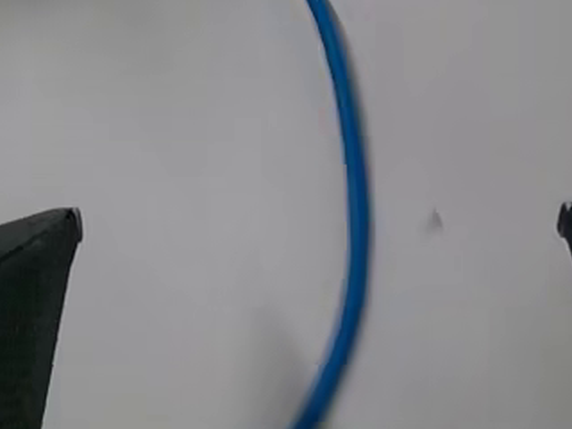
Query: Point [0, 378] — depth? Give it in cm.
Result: 7.3
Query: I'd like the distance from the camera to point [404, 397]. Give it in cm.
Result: 16.1
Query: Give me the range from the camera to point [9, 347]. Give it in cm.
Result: 7.5
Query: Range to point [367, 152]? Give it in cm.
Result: 18.7
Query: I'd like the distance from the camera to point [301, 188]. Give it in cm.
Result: 18.9
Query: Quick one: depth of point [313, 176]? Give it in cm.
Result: 19.0
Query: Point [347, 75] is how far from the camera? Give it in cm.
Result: 19.6
